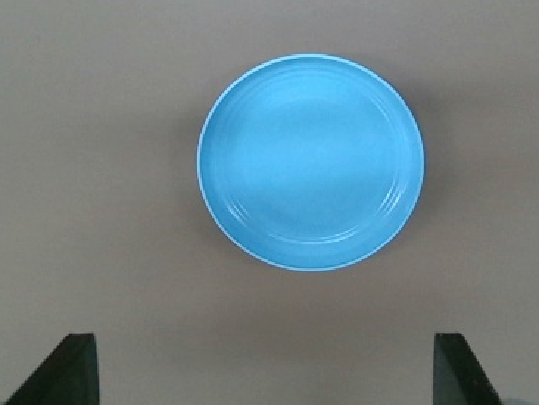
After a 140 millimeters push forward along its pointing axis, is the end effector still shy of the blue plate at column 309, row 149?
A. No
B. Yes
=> B
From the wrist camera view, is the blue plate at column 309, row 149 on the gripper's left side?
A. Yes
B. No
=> B
